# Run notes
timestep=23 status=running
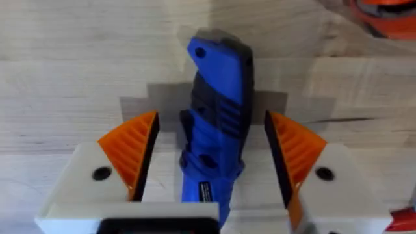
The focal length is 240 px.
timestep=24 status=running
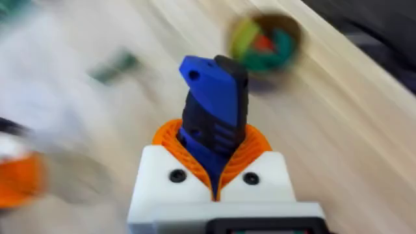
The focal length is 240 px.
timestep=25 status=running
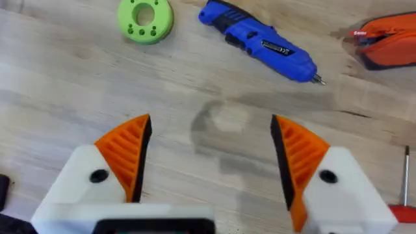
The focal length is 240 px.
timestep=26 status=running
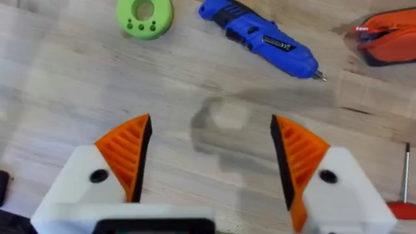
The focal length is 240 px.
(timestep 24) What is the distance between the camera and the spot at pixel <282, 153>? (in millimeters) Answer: around 441mm
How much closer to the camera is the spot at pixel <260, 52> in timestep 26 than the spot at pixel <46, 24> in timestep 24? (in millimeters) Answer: 239mm
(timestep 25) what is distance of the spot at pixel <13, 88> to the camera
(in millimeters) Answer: around 426mm
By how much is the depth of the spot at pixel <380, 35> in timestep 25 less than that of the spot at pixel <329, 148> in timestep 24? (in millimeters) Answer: 112mm
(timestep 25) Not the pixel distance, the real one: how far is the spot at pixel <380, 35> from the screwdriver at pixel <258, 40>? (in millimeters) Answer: around 164mm
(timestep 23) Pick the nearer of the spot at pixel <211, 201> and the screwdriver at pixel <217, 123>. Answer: the screwdriver at pixel <217, 123>
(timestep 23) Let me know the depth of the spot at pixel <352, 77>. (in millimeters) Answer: around 200mm
